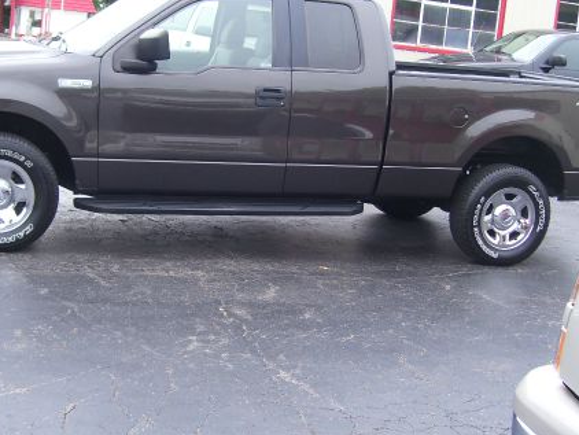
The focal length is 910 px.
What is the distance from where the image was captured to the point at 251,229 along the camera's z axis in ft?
26.1

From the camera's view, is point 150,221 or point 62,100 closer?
point 62,100

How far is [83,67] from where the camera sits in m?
6.20

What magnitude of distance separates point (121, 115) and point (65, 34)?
1186 millimetres

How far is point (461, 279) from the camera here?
6931mm

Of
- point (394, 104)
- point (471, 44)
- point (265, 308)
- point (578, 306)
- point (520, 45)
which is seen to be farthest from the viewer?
point (471, 44)

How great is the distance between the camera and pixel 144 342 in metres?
4.94

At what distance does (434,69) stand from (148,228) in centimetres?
268

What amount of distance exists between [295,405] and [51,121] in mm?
2911

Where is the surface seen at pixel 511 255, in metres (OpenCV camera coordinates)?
(1.77, 0.31, 7.33)

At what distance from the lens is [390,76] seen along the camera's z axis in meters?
6.80

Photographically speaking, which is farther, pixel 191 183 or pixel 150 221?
pixel 150 221

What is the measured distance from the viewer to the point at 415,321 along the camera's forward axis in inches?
228

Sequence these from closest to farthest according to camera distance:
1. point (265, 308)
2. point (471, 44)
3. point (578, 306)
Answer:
1. point (578, 306)
2. point (265, 308)
3. point (471, 44)

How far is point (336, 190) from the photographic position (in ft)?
22.5

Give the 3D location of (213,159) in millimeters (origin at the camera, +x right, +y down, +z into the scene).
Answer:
(-546, -413, 6467)

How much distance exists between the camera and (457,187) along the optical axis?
7.35 m

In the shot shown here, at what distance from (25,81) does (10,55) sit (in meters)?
0.28

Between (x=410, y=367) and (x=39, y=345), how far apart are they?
2.00 metres

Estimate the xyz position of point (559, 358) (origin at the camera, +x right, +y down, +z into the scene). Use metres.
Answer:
(0.80, 0.42, 2.72)

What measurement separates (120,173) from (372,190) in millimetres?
1923

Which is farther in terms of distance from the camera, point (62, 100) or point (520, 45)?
point (520, 45)

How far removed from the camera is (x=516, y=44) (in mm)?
15221
